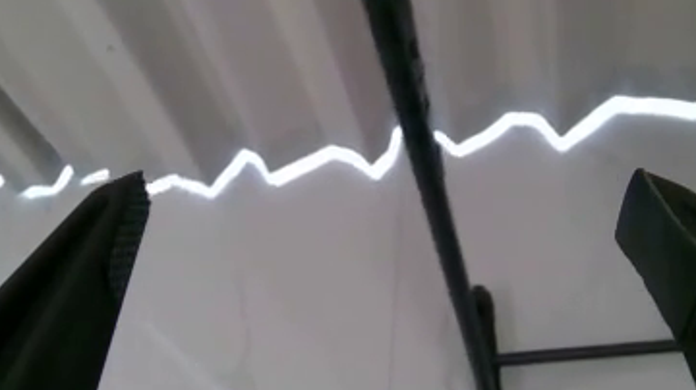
Am I right that the point at [35, 145] is closer to the camera than the point at [20, 78], or not?

no

Estimate the distance between the camera and the point at [638, 128]. Give it in metres. A rough figure will do.

1.14 meters

Which is nearer in depth, the point at [492, 369] or the point at [335, 128]?

the point at [492, 369]

Find the real distance, not the image one, between the point at [638, 128] and the point at [675, 130]. Give it in metres. A rough figure will do.

0.06 meters

